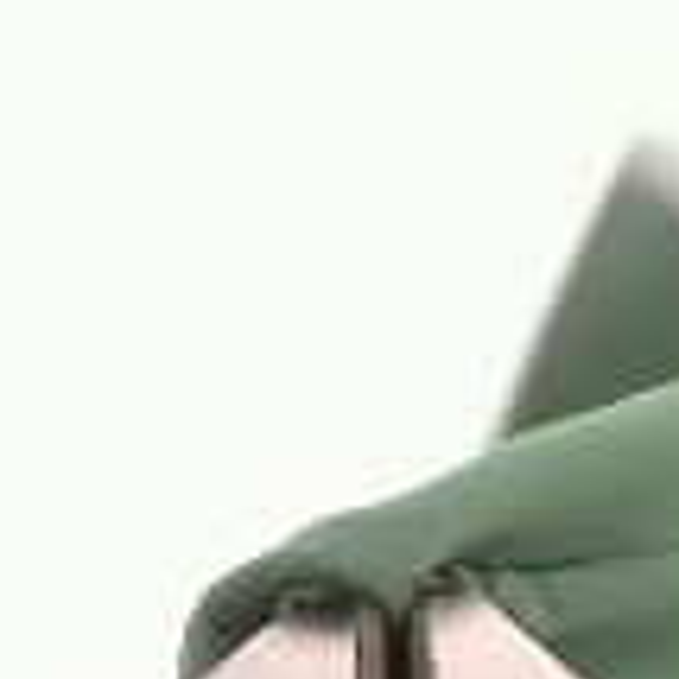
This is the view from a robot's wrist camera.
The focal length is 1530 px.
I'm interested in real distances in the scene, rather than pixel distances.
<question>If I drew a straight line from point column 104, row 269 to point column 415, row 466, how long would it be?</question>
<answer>97mm</answer>
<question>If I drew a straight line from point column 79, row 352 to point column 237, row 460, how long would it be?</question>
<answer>49mm</answer>
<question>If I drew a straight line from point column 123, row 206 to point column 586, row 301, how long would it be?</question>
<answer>132mm</answer>
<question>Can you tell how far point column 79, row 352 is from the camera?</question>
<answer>382mm</answer>
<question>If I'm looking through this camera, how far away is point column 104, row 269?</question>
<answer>384mm</answer>
